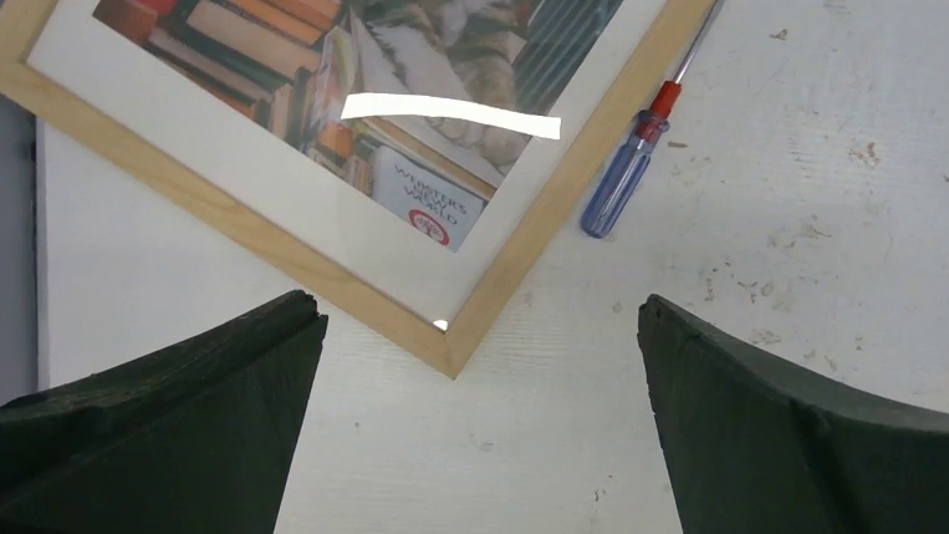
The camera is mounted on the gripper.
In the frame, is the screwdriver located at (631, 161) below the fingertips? no
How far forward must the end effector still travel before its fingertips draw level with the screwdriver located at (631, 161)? approx. 16.3 cm
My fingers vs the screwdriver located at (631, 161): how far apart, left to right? 8.6 cm right
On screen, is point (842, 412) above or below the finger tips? below
